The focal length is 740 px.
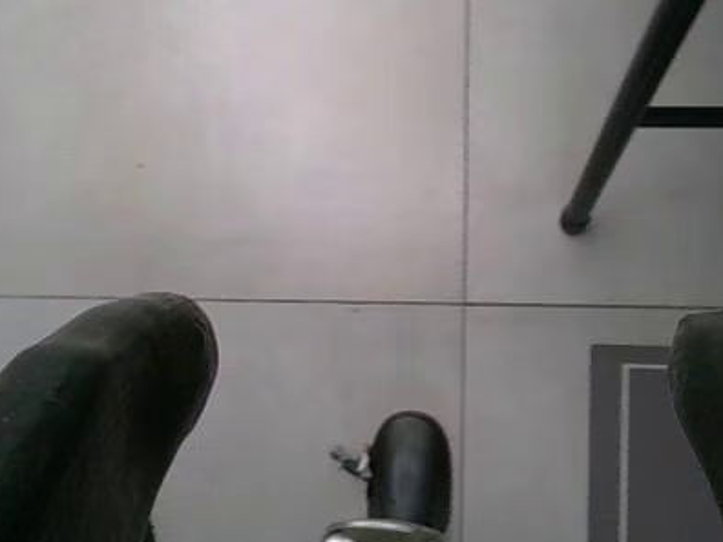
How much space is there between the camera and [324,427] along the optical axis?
66.1cm

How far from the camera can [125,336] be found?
0.083 m

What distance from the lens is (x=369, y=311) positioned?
2.167 ft

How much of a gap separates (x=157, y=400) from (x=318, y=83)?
618mm

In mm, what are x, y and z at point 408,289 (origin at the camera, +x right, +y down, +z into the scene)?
(41, 16, 657)

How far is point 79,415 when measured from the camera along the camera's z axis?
2.68 inches

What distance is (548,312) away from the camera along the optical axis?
643 mm

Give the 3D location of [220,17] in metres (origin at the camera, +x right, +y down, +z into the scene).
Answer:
(-0.131, -0.235, 0.689)

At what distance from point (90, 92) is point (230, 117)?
0.139m

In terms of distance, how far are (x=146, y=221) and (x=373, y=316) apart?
22.8 cm

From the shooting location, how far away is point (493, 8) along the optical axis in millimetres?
660

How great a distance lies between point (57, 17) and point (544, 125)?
0.469 metres

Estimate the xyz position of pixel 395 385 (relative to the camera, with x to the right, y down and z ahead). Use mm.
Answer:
(30, 102, 655)

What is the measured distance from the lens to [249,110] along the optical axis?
0.682m

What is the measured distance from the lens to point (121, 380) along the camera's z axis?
0.077 metres

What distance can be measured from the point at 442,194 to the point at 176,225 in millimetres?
245

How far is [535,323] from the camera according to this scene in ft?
2.111

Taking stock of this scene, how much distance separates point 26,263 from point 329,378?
12.14 inches
